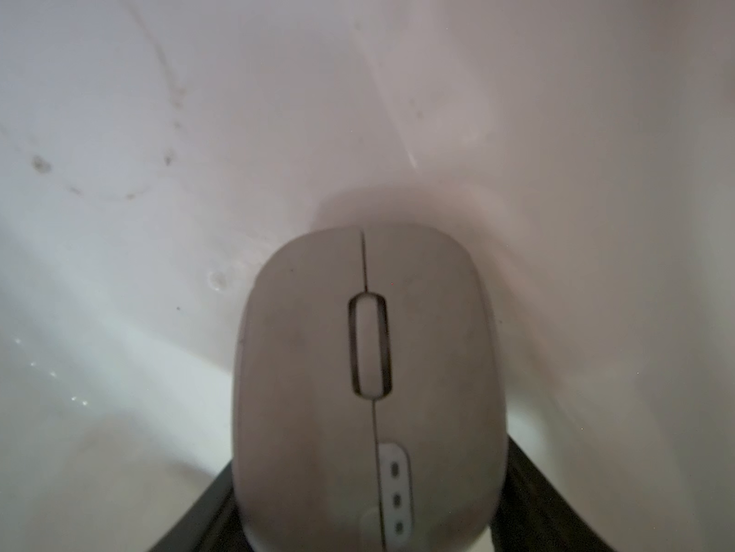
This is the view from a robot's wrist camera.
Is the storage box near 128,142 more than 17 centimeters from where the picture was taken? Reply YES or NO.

NO

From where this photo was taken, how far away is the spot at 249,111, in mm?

68 millimeters

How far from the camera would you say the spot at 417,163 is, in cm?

7.0 centimeters

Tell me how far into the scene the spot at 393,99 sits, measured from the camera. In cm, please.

6.5 centimeters

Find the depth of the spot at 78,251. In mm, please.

86 millimeters

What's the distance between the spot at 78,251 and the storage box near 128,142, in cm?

3.4 centimeters

